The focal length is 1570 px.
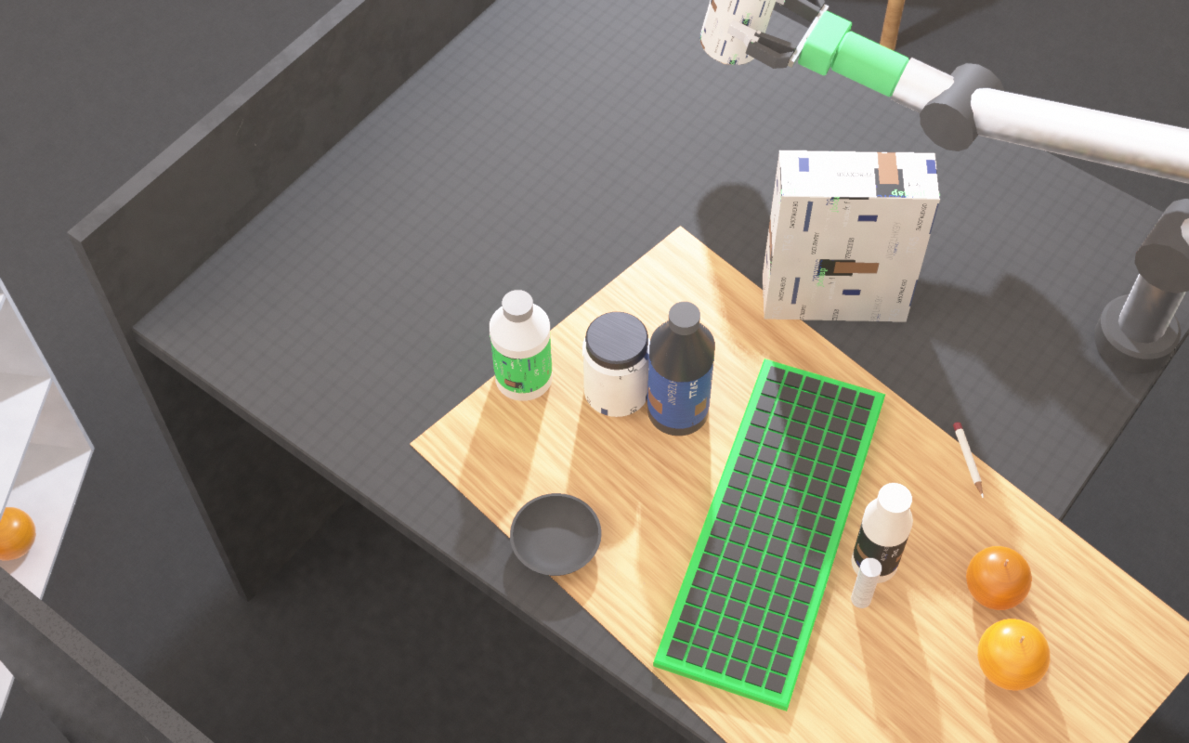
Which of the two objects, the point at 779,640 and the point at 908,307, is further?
the point at 908,307

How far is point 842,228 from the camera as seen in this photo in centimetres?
154.7

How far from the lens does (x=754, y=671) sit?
1.45 meters

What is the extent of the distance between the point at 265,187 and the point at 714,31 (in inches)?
20.67

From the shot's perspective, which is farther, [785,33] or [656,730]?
[656,730]

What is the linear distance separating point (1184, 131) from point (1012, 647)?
19.70 inches

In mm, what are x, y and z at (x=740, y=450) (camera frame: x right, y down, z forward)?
(147, 80, 1577)

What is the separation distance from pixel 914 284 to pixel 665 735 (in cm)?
82.1

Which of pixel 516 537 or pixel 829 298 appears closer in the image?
pixel 516 537

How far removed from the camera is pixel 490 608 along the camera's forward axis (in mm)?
2251

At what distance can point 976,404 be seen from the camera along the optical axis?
1625 millimetres

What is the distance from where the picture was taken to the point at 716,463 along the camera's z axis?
1.59 meters

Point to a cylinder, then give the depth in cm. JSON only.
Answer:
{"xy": [866, 582], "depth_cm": 145.5}

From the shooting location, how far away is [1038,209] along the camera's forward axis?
1763 millimetres

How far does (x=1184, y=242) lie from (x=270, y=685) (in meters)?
1.35

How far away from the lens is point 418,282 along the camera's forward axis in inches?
67.55

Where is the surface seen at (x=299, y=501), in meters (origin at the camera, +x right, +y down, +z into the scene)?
(-0.417, 0.183, 2.225)

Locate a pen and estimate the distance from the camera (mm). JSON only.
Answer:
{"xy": [968, 457], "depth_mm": 1581}

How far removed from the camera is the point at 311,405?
163.2 centimetres
